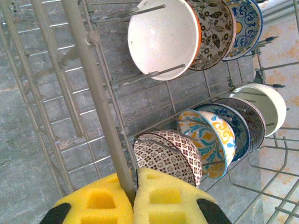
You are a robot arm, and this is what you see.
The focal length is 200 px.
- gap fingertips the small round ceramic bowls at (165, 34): 0.246 metres
